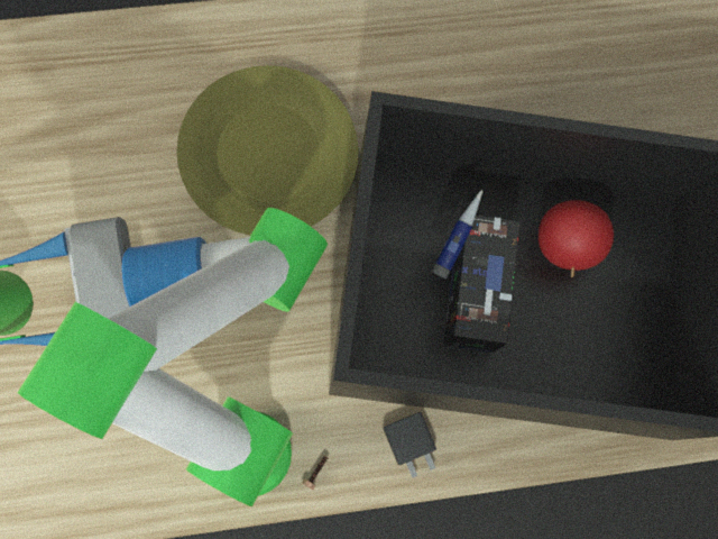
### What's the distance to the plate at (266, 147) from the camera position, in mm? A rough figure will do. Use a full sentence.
The range from the camera to the plate at (266, 147) is 1089 mm.

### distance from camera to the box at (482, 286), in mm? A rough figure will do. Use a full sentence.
Relative to the camera, the box at (482, 286) sits at a depth of 990 mm.

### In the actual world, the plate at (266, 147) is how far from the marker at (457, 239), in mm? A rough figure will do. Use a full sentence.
The real-world distance between the plate at (266, 147) and the marker at (457, 239) is approximately 266 mm.

